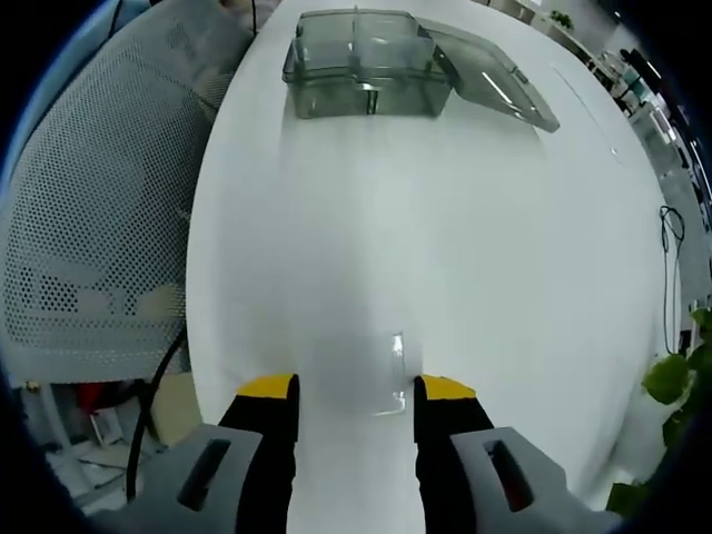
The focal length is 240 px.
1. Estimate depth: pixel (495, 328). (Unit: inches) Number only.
4.9
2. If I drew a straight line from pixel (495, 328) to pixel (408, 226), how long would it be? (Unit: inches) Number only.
3.3
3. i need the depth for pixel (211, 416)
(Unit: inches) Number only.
4.4
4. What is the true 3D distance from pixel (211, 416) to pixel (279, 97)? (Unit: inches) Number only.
9.9
